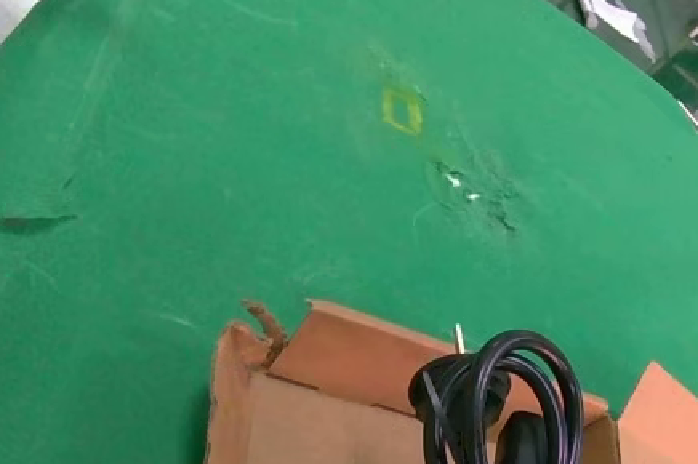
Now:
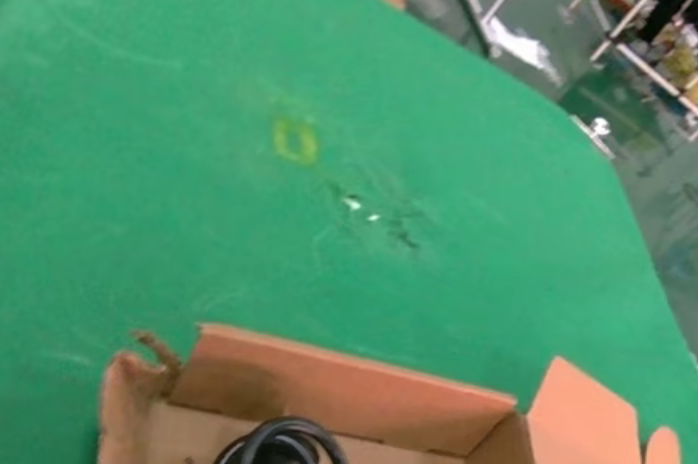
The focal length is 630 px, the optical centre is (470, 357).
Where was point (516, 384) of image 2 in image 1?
[606, 387]
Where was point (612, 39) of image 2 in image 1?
out of view
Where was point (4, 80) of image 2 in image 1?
[133, 34]
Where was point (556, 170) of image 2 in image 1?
[657, 158]
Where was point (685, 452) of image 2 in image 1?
out of view
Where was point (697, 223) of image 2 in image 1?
out of view
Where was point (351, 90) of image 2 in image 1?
[459, 60]
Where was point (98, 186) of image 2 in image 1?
[213, 146]
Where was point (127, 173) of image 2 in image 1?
[240, 135]
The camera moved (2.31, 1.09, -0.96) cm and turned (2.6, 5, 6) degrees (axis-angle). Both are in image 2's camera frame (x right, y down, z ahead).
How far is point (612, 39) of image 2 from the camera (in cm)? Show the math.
Same point in image 1: out of view, so can't triangulate
Estimated depth ≈ 417.2 cm
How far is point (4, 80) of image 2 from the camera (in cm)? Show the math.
Same point in image 1: (133, 34)
Lens distortion: too large to triangulate
Estimated depth ≈ 31.6 cm
